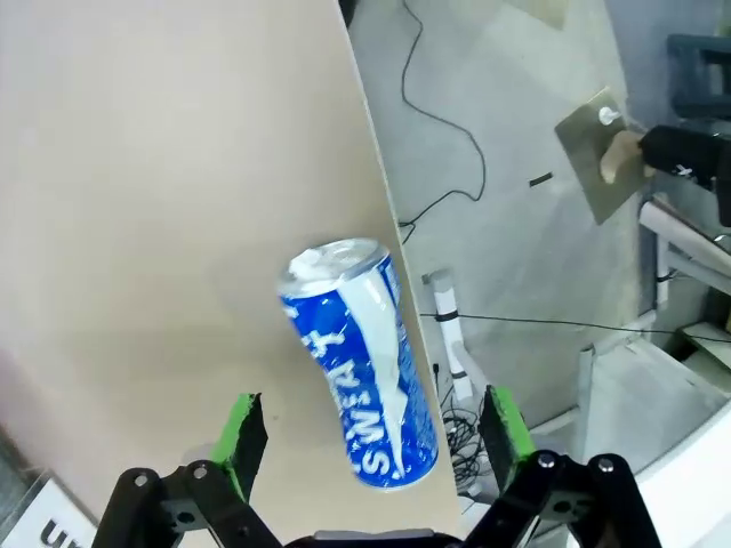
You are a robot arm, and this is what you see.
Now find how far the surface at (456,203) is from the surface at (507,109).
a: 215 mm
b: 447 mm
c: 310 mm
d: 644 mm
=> c
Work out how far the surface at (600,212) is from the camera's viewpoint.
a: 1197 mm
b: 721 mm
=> a
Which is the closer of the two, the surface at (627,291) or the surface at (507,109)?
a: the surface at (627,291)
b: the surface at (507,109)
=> b
